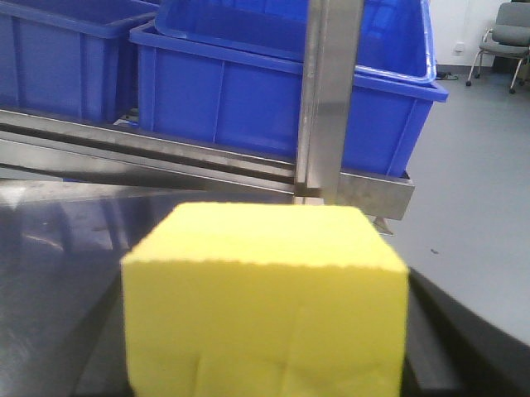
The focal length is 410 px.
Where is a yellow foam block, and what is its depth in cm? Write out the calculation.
Location: (254, 299)
Endpoints: (124, 300), (407, 300)
Size in the image = 407 − 124 = 283 px
Physical size ≈ 5.3 cm
Depth = focal length × physical size / size in the image = 410 × 5.3 / 283 = 7.7 cm
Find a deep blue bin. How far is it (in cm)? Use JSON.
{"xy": [69, 55], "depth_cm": 60.9}
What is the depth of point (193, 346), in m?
0.080
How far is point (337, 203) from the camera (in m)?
0.663
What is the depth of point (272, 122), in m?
0.641
